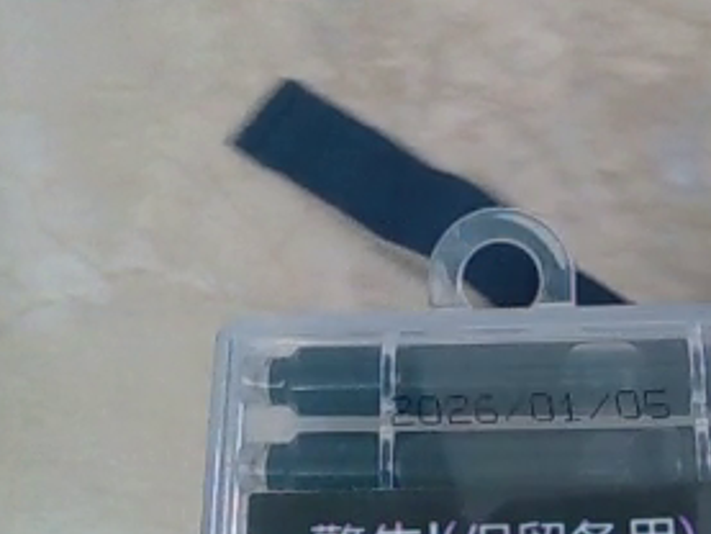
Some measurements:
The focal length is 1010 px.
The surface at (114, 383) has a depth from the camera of 26 centimetres.
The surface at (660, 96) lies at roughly 26 centimetres from the camera.
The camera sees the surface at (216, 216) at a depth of 28 centimetres.
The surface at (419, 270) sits 25 centimetres from the camera.
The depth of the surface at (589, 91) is 26 centimetres.
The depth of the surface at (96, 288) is 27 centimetres.
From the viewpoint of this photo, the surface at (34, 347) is 27 centimetres away.
